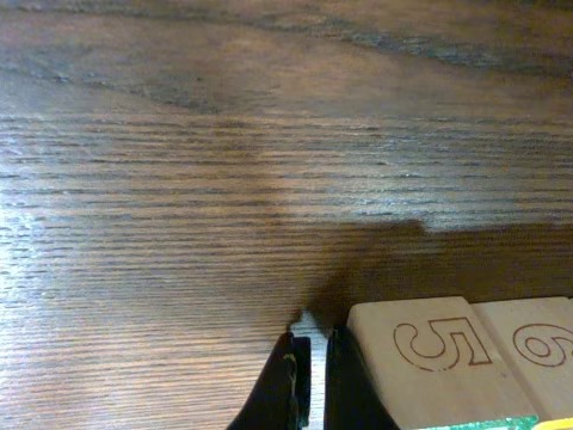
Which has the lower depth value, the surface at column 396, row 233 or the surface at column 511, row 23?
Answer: the surface at column 511, row 23
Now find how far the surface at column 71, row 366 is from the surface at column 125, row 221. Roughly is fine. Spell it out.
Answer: five centimetres
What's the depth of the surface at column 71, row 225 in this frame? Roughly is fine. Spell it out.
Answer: seven centimetres
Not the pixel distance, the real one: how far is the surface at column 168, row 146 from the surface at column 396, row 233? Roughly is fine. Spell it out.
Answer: five centimetres
